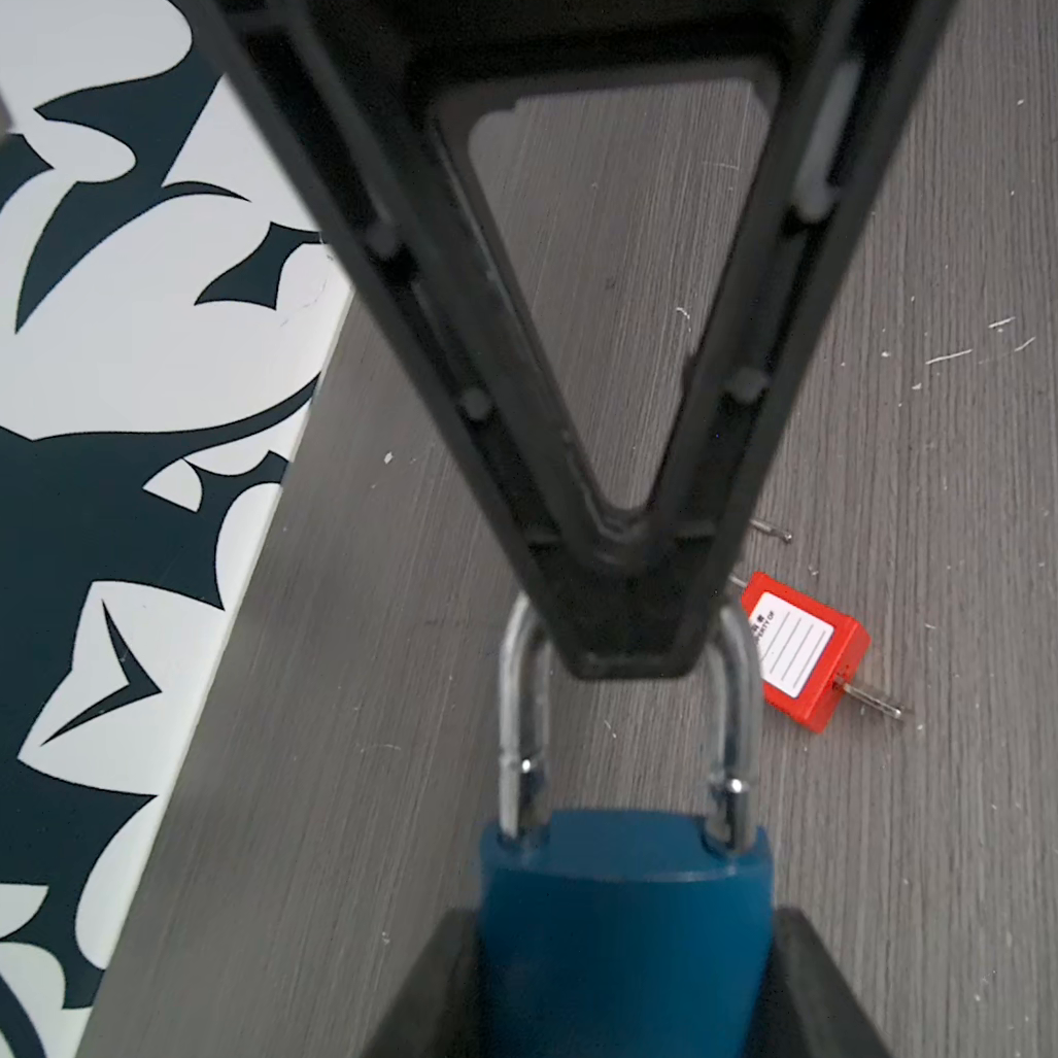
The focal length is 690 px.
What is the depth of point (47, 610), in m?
0.424
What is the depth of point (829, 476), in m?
0.288
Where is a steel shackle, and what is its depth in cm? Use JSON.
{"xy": [734, 652], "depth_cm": 8.9}
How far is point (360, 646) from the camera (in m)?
0.400
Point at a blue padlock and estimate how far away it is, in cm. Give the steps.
Location: (624, 923)
Opposite edges: (481, 861), (772, 872)
Apparent span = √((772 - 481)² + (872 - 861)²) = 291 px
Physical span ≈ 3.7 cm
Depth = focal length × physical span / apparent span = 690 × 3.7 / 291 = 8.8 cm
